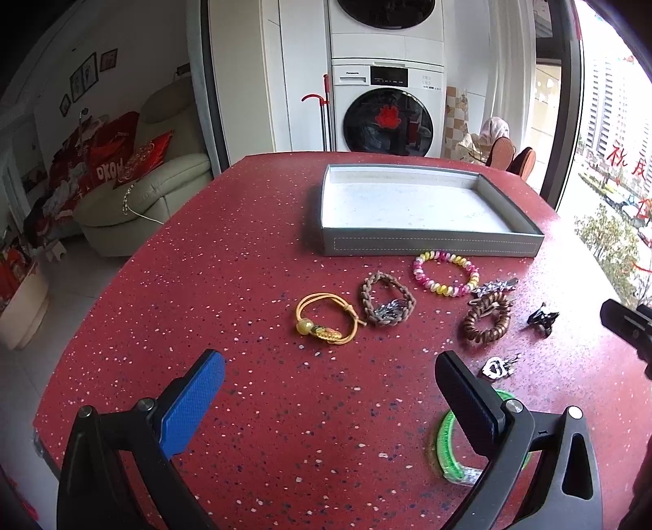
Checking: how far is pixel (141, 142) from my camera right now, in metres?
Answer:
1.229 m
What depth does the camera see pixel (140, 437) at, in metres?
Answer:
0.047 m
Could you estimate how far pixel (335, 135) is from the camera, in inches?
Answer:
49.0 in
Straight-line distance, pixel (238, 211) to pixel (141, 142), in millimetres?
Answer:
1713 mm
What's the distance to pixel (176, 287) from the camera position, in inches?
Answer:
10.0 in
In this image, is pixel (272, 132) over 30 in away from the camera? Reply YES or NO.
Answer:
YES
